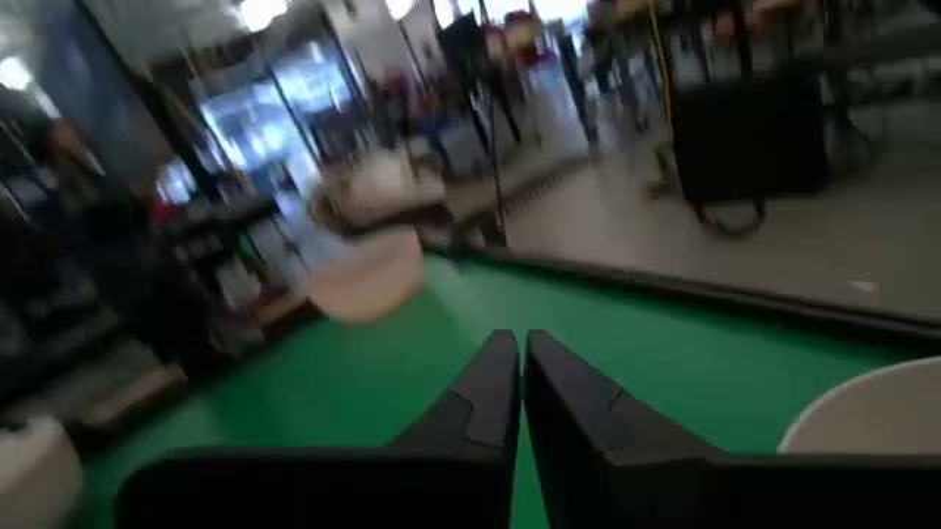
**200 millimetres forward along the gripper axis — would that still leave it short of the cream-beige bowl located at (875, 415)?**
No

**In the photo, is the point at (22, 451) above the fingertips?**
No.

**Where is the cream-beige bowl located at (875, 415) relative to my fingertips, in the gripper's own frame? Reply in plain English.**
Using the gripper's own axes, the move from the fingertips to the cream-beige bowl located at (875, 415) is 16.8 centimetres to the right, 8.0 centimetres down and 7.7 centimetres forward.

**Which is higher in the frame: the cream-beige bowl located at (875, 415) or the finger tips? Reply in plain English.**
In the frame, the finger tips appear higher than the cream-beige bowl located at (875, 415).

